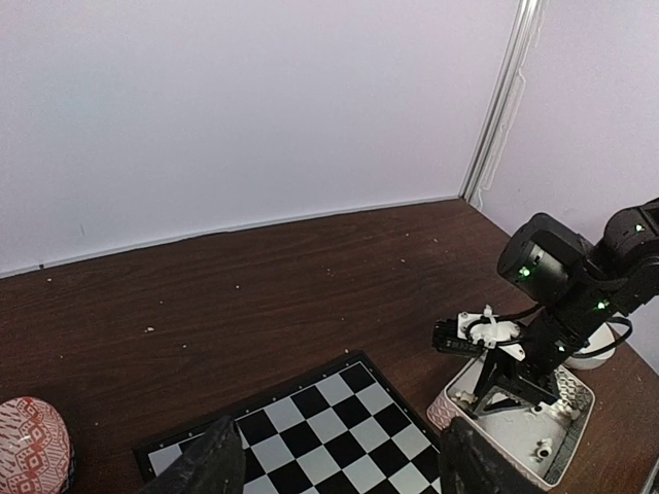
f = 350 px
<question>Give me the depth of the spot at pixel (268, 288). A rough figure will do.</question>
<answer>~48 centimeters</answer>
<question>camera to the spot at pixel (545, 39) distance pls
A rough figure will do.</question>
<answer>~59 centimeters</answer>
<question>In this picture, how far from the camera is the spot at pixel (108, 58)? A rough figure will do.</question>
<answer>~34 centimeters</answer>
<question>camera to the spot at pixel (77, 464) longer than camera to the spot at pixel (344, 219)?</question>
<answer>no</answer>
<question>What distance is there between the spot at pixel (105, 358) and the spot at pixel (586, 280)? A rough figure will do.</question>
<answer>~50 centimeters</answer>
<question>Camera distance of the spot at pixel (105, 358)? A rough figure will do.</question>
<answer>~34 centimeters</answer>
